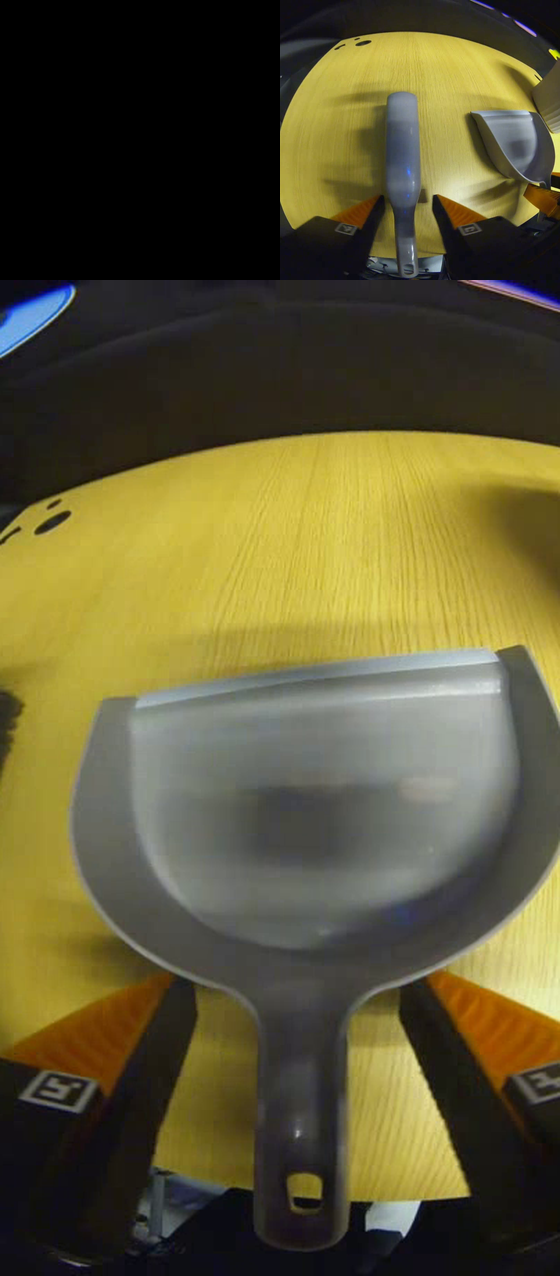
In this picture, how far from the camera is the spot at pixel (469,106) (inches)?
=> 8.6 inches
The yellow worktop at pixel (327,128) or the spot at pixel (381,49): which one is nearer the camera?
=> The yellow worktop at pixel (327,128)
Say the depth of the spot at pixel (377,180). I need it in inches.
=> 6.3 inches
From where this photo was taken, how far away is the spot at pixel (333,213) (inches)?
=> 5.2 inches
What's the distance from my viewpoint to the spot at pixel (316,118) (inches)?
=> 6.8 inches
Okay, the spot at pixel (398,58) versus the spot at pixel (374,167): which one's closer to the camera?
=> The spot at pixel (374,167)
